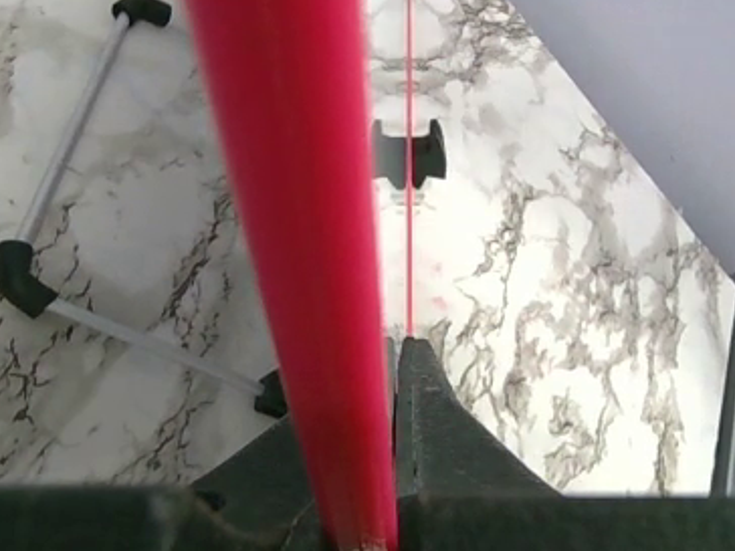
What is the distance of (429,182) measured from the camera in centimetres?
42.4

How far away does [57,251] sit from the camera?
0.899 feet

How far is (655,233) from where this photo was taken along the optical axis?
1.880ft

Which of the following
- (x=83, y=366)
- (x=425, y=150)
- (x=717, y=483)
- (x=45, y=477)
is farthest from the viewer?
(x=717, y=483)

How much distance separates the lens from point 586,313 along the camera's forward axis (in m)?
0.47

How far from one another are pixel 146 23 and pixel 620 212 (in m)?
0.35

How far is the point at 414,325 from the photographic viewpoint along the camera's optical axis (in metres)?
0.37

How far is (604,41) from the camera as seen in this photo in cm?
60.6

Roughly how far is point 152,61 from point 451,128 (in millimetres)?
187

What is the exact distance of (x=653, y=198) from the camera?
1.956 ft

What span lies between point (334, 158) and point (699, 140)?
64.3 centimetres

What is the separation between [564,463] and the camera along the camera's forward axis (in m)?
0.40

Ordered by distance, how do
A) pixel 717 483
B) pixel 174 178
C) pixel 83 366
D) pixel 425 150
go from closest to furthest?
pixel 83 366 < pixel 174 178 < pixel 425 150 < pixel 717 483

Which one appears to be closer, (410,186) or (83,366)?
(83,366)

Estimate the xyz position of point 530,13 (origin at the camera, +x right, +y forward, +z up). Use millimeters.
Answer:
(129, 615, 209)

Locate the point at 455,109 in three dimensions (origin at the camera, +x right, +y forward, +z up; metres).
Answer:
(0.053, 0.470, 0.099)

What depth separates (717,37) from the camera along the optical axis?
56.6 centimetres

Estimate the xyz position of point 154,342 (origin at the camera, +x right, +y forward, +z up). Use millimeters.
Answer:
(-73, 280, -23)

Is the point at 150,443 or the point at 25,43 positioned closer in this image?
the point at 150,443

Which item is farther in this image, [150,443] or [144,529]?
[150,443]

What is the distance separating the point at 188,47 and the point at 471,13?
249 mm

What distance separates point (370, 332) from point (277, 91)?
2.0 centimetres

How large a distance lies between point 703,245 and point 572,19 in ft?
0.69
